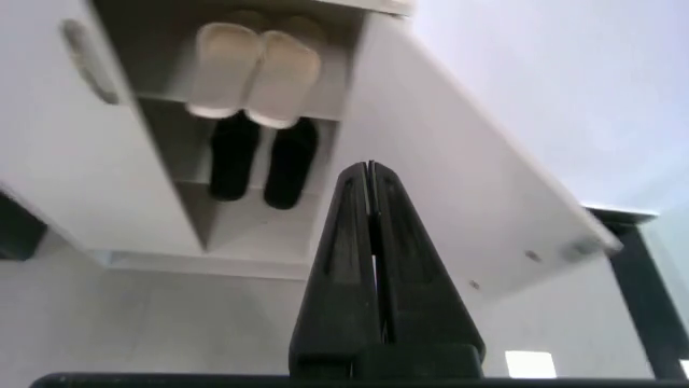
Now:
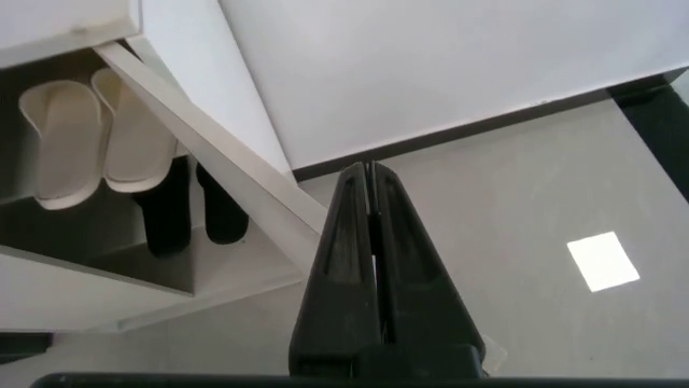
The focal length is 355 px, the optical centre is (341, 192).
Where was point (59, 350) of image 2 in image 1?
[39, 266]
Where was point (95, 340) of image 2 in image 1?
[80, 266]
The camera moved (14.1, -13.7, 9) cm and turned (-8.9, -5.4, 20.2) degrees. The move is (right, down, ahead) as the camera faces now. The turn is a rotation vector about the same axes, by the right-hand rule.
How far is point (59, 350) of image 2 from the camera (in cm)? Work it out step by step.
Match in image 1: (39, 266)
Lens distortion: small
Without the rotation = (39, 266) rotated by (8.9, 5.4, -20.2) degrees = (131, 291)
Shift in x = 131 - 59 = 72 px
Pixels from centre = 131 - 341 = -210 px
Depth = (focal length * move right - pixels from centre * move ahead) / shift = (355 * 14.1 - (-210) * 9) / 72 = (5005.5 - (-1890)) / 72 = 6895.5 / 72 = 95.8 cm
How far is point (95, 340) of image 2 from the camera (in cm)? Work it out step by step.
Match in image 1: (80, 266)
Lens distortion: small
Without the rotation = (80, 266) rotated by (8.9, 5.4, -20.2) degrees = (164, 280)
Shift in x = 164 - 95 = 69 px
Pixels from centre = 164 - 341 = -177 px
Depth = (focal length * move right - pixels from centre * move ahead) / shift = (355 * 14.1 - (-177) * 9) / 69 = (5005.5 - (-1593)) / 69 = 6598.5 / 69 = 95.6 cm
